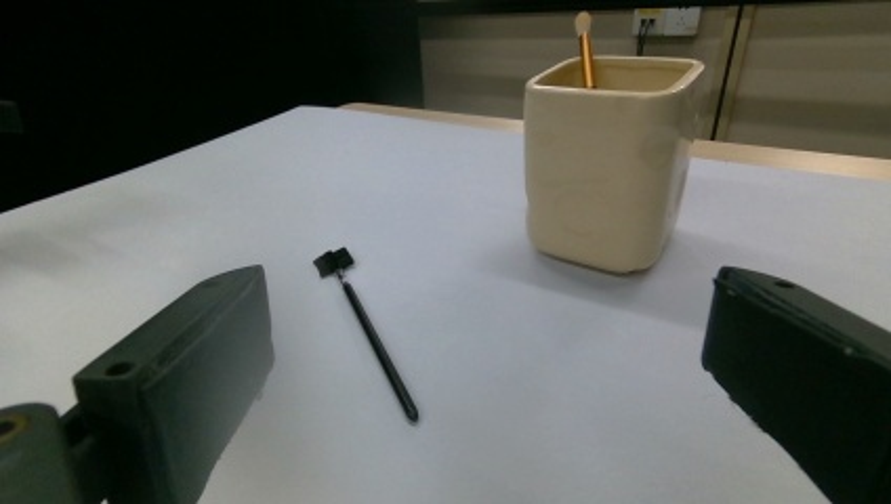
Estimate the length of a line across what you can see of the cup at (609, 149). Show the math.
True size ≈ 13.3 cm
Endpoints: (602, 267), (615, 57)
Size in the image = √((615 − 602)² + (267 − 57)²) = 210 px
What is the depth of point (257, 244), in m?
0.36
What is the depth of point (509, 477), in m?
0.18
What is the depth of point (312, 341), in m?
0.26
